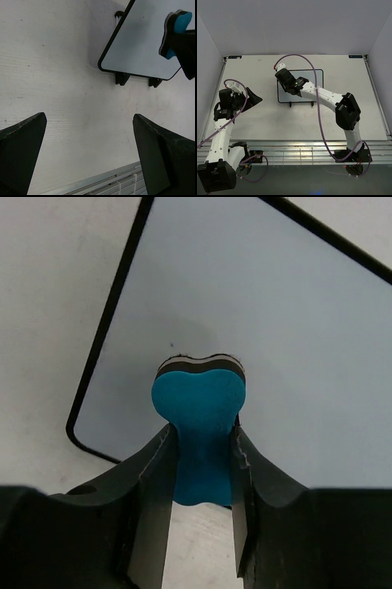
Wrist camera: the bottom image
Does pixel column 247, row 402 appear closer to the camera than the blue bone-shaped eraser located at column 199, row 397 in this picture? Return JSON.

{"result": false}

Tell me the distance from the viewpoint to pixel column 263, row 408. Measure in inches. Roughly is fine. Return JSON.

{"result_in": 8}

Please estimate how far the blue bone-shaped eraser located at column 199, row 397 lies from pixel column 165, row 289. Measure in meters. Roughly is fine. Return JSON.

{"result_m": 0.07}

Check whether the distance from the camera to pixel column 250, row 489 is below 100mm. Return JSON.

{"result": true}

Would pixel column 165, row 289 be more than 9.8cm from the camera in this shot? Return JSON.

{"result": true}

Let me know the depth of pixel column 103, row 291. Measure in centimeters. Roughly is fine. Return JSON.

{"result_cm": 28}

